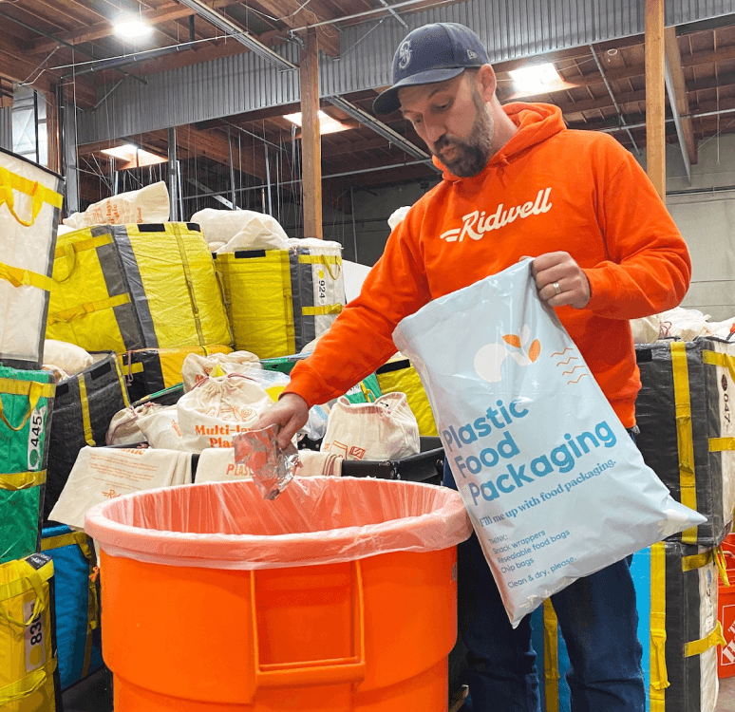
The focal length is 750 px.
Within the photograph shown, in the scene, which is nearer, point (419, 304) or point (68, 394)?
point (419, 304)

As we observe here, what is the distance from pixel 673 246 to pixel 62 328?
2853mm

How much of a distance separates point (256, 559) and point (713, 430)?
1682 millimetres

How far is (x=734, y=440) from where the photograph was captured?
91.1 inches

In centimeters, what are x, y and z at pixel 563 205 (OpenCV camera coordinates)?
(35, -27, 135)

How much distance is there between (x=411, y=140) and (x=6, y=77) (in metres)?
5.48

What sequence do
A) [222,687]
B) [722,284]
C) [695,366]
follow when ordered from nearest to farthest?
[222,687], [695,366], [722,284]

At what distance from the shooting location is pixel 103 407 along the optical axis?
284 cm

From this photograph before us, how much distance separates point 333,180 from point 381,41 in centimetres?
685

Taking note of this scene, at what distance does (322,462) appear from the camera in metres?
2.08

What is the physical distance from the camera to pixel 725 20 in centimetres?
591

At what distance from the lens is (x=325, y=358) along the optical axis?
1542mm

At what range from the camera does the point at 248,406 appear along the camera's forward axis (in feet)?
8.05

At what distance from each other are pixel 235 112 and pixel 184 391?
5.15 metres

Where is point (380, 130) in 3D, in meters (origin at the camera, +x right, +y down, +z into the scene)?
(0.16, -2.89, 9.59)

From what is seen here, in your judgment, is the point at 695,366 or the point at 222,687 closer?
the point at 222,687

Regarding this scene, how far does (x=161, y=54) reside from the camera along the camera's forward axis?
6.99 m

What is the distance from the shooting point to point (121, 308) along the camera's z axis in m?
3.35

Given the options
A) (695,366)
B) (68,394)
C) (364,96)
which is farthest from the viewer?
(364,96)

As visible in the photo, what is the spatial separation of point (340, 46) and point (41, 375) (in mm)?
5781

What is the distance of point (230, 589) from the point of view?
3.51 ft

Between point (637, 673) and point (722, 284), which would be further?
point (722, 284)

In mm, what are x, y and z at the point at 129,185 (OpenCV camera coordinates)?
(-3609, -2586, 11359)
